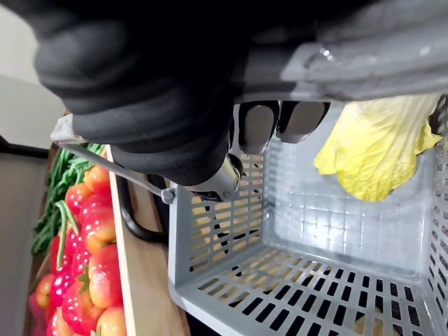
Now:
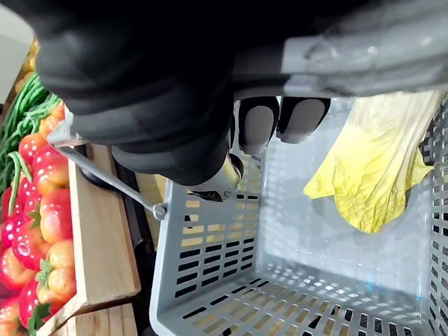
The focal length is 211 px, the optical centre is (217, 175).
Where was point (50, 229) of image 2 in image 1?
[99, 293]
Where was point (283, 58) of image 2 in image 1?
moved
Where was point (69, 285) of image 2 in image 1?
out of view
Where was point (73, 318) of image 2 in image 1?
out of view
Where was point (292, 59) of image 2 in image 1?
moved
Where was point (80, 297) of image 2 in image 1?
out of view
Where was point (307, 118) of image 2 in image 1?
on the gripper
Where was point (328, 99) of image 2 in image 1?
on the gripper
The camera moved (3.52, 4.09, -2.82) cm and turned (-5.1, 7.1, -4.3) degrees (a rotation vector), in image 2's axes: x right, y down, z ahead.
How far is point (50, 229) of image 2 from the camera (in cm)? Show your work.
Match in image 1: (99, 293)
Lens distortion: small
With the camera's turn undone = (99, 293) rotated by (5.1, -7.1, 4.3) degrees = (60, 268)
Parallax in y = 268 − 229 = 39 px
Pixels from centre = 268 − 175 = 93 px
Depth = (focal length × move down − pixels from centre × move ahead) / parallax = (211 × 4.09 − 93 × (-2.82)) / 39 = (862.99 − (-262.26)) / 39 = 1125.25 / 39 = 28.9 cm
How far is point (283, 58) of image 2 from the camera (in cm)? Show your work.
Match in image 1: it moved, so can't triangulate
Estimated depth ≈ 6.0 cm
